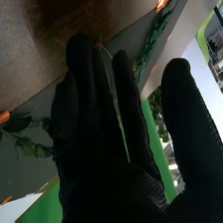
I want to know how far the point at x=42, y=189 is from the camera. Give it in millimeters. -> 397
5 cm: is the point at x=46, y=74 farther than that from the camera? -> yep
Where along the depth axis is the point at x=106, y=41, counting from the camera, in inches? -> 5.9
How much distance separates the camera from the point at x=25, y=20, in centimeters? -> 7.9
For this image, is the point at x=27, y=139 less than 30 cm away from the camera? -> yep
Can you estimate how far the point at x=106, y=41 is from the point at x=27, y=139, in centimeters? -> 13.8
